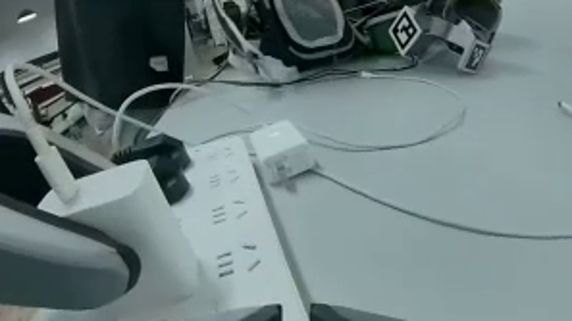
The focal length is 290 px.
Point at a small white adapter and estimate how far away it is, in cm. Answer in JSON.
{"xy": [284, 152], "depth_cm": 24.5}
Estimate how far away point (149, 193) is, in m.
0.111
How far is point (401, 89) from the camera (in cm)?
42.0
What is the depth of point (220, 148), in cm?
26.5
